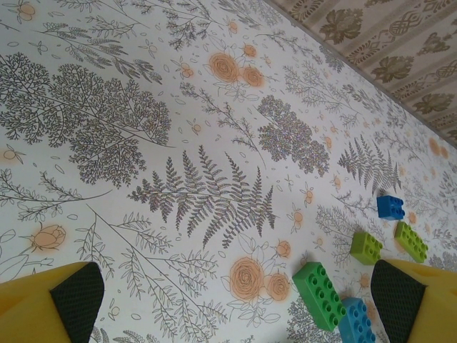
how far from the green toy block @ [318, 293] are the gripper tips right now
=> 23 cm
Need depth of the blue brick @ [389, 205] from the camera.
=> 40 cm
Along the approach direction, how far is the lime-green studded brick @ [365, 248] past the fingertips?
=> 20 cm
